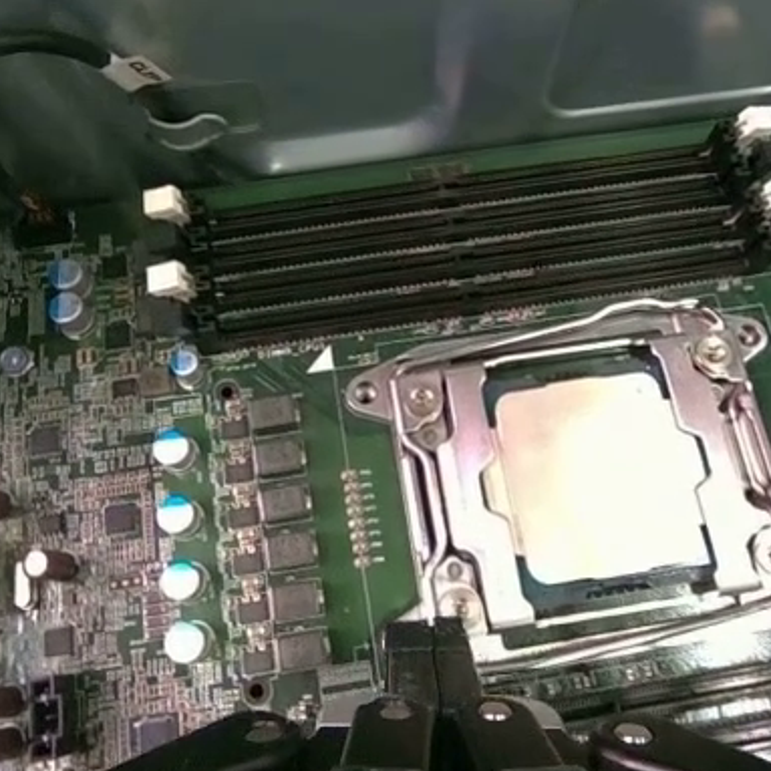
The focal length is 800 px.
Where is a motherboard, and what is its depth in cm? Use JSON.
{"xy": [703, 476], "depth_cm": 17.6}
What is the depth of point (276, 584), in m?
0.170
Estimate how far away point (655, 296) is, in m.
0.197
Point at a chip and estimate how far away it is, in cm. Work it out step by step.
Position in the image: (278, 455)
Opposite edges: (254, 460), (304, 453)
Apparent span = √((304 - 254)² + (460 - 453)²) = 50 px
Physical span ≈ 1.1 cm
Depth = focal length · physical span / apparent span = 800 · 1.1 / 50 = 17.6 cm
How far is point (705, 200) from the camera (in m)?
0.202
